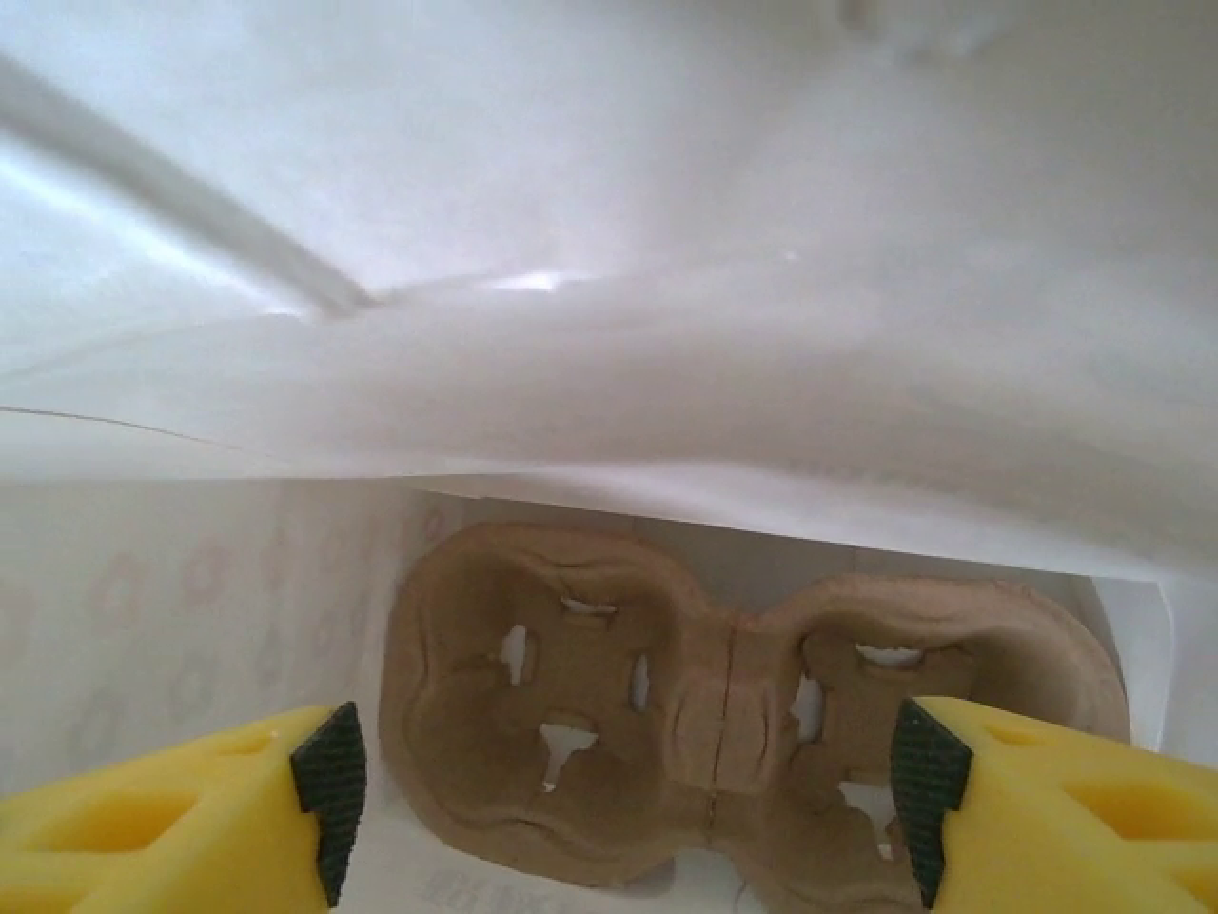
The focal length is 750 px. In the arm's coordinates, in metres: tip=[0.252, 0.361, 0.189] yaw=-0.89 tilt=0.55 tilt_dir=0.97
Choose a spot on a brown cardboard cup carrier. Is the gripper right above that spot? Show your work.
Brown cardboard cup carrier: pixel (724, 705)
Spot straight below the gripper: (704, 594)
Gap right in the image ≈ 0.007 m
Gap up in the image ≈ -0.035 m
Image right, in the arm's axes = (cos(yaw), sin(yaw)) = (cos(-0.89), sin(-0.89)) = (0.629, -0.777)
Image up, in the arm's axes = (-sin(yaw), cos(yaw)) = (0.777, 0.629)
Move = gap right * image right + gap up * image up = 0.007 * (0.629, -0.777) + (-0.035) * (0.777, 0.629) = (-0.023, -0.027) m
Target = tip + move = (0.252, 0.361) + (-0.023, -0.027) = (0.229, 0.334) m
Distance to move = sqrt((-0.023)^2 + (-0.027)^2) = 0.035 m
Lined up (within 0.02 m)? 0.035 >= 0.02, so no
